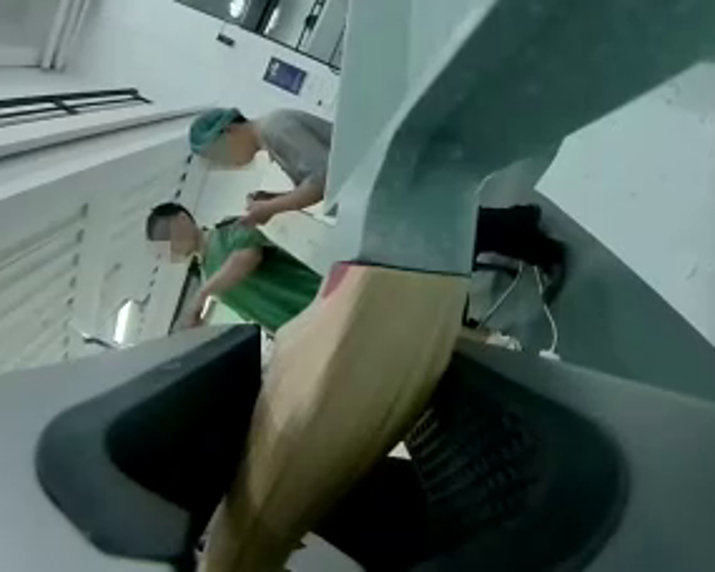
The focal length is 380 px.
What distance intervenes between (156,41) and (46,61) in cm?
138.1

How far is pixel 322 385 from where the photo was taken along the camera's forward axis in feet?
0.253

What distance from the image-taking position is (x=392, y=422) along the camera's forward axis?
84 mm

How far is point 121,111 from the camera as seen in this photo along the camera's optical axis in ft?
8.806

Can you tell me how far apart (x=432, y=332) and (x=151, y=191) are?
13.209 feet

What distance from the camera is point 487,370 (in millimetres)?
78

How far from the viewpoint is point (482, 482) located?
79 millimetres

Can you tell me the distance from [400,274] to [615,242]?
456 mm

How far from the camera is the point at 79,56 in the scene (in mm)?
3263

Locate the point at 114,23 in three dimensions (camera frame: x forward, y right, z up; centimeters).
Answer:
(311.4, -283.0, 275.8)

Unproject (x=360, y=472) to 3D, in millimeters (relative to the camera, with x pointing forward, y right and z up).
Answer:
(87, 1, -42)

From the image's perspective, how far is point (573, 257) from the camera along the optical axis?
1697mm

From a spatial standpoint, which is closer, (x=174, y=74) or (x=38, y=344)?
(x=38, y=344)

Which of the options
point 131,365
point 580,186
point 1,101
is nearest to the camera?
point 131,365

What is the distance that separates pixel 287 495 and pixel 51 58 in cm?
516.1

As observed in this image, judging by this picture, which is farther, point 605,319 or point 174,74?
point 174,74

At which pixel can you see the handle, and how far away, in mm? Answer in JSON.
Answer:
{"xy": [337, 437], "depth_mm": 82}

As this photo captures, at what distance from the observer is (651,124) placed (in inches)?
14.79
